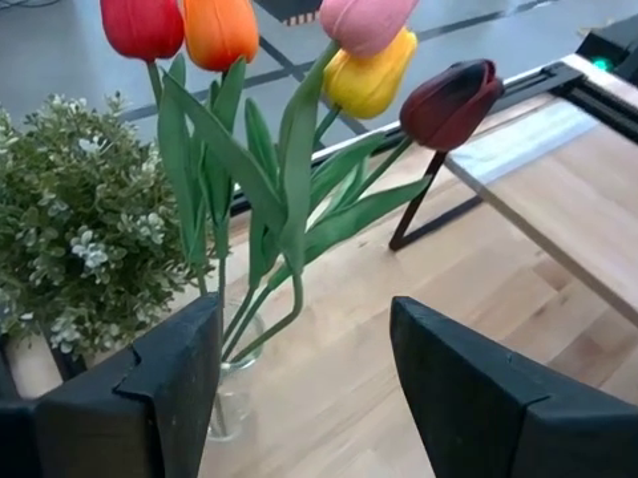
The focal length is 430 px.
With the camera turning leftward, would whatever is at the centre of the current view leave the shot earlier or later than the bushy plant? earlier
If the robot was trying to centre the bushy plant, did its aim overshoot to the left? no
